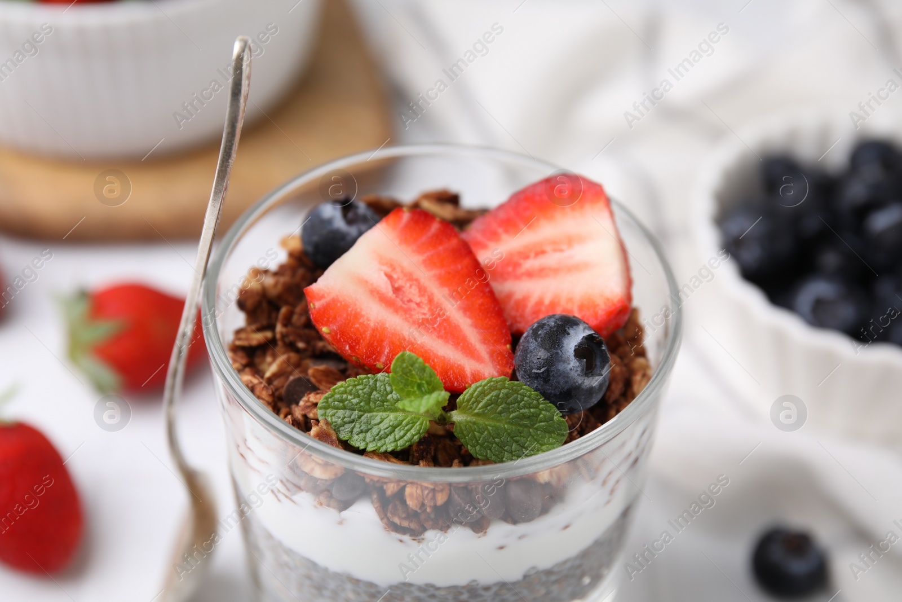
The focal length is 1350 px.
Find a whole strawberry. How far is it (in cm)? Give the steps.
Pixel: (126, 335)
Endpoints: (69, 329), (204, 347)
Apparent span = √((204 - 69)² + (347 - 329)²) = 136 px
True span ≈ 3.4 cm
Depth = focal length × true span / apparent span = 1350 × 3.4 / 136 = 33.8 cm
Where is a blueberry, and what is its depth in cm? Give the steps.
Pixel: (564, 362)
Endpoints: (530, 326), (598, 401)
Apparent span = √((598 - 530)² + (401 - 326)²) = 101 px
True span ≈ 1.7 cm
Depth = focal length × true span / apparent span = 1350 × 1.7 / 101 = 22.7 cm
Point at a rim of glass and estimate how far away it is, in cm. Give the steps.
Pixel: (410, 469)
Endpoints: (205, 293), (663, 386)
Apparent span = √((663 - 205)² + (386 - 293)²) = 467 px
True span ≈ 7.6 cm
Depth = focal length × true span / apparent span = 1350 × 7.6 / 467 = 22.0 cm
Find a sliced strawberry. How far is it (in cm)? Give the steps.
Pixel: (414, 302)
Endpoints: (329, 266), (509, 344)
Apparent span = √((509 - 329)² + (344 - 266)²) = 196 px
True span ≈ 3.4 cm
Depth = focal length × true span / apparent span = 1350 × 3.4 / 196 = 23.4 cm
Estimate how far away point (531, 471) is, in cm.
20.9
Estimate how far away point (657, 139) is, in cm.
41.2
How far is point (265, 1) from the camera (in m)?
0.37
